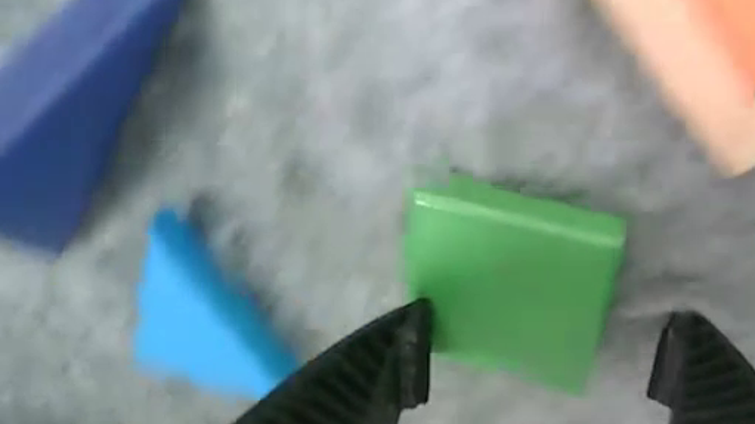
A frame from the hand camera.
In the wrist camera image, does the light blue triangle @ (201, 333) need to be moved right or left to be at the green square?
right
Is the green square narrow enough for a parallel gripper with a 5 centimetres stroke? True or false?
True.
